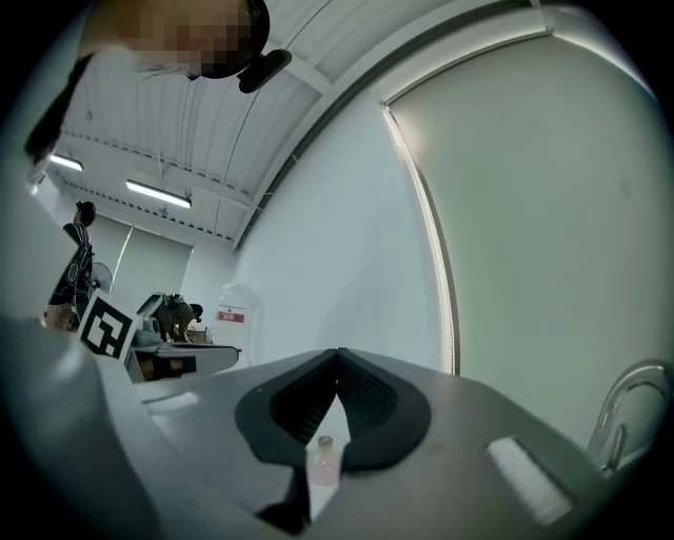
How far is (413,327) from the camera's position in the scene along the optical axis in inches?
10.57

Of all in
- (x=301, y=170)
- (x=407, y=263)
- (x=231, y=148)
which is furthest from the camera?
(x=231, y=148)

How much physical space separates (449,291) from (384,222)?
259mm

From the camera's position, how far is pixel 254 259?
1563 millimetres

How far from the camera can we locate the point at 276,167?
61.26 inches

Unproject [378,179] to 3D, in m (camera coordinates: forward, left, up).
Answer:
(0.457, -0.128, 0.277)

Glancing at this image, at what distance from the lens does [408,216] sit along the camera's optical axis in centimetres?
34.3

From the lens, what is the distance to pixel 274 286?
0.875m

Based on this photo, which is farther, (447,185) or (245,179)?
(245,179)

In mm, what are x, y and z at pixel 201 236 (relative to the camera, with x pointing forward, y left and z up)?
(3018, 3189, 723)

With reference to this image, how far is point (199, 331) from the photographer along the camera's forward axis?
2491 mm

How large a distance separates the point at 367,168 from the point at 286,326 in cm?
70.1

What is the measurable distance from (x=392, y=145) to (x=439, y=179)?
21.1 cm

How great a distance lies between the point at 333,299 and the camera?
0.462 metres

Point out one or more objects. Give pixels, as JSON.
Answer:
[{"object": "bottle", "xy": [322, 459]}]

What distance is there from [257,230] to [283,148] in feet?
3.613

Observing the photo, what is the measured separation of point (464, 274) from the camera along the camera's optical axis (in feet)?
1.184

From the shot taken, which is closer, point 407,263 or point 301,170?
point 407,263
